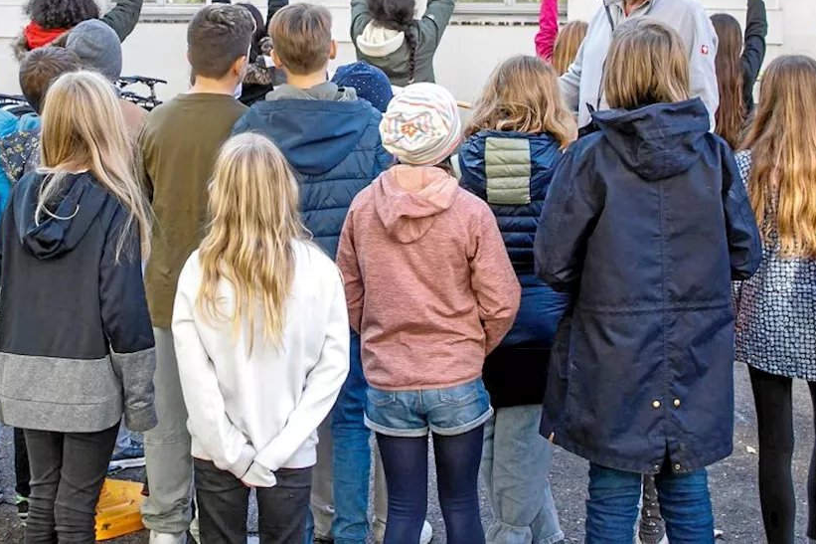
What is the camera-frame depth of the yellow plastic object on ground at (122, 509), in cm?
526.6
